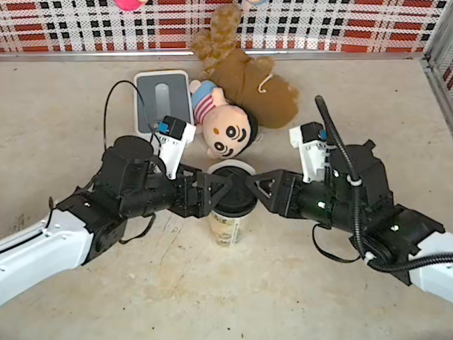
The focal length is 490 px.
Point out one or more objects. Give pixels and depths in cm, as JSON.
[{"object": "brown plush teddy bear", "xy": [247, 81], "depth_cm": 103.4}]
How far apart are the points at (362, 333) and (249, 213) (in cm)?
29.2
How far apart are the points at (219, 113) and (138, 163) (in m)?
0.374
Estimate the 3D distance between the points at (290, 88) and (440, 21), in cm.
46.9
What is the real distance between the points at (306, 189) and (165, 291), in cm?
33.3
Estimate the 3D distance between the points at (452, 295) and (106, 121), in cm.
46.0
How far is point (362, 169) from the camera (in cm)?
61.1
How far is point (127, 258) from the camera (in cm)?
90.6
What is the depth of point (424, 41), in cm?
125.6
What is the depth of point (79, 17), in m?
1.208
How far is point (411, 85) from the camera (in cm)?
119.7
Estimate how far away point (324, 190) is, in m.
0.705
